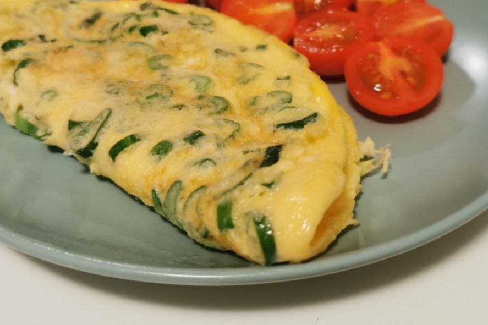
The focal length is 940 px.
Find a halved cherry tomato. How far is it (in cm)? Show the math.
Position in the image: (394, 75)
Edges: (345, 77), (443, 73)
Size in the image = sqrt((443 - 345)^2 + (77 - 73)^2) = 98 px
True size: about 3.7 cm
Depth = focal length * true size / size in the image = 940 * 3.7 / 98 = 35.5 cm
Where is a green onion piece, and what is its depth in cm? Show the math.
Position in the image: (265, 237)
Edges: (259, 214), (272, 263)
Size in the image = sqrt((272 - 259)^2 + (263 - 214)^2) = 51 px
True size: about 1.5 cm
Depth = focal length * true size / size in the image = 940 * 1.5 / 51 = 27.6 cm
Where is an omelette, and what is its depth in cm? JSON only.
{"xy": [170, 114], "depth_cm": 32.6}
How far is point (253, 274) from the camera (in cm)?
27.6
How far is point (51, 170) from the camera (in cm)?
33.7
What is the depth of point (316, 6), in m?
0.409
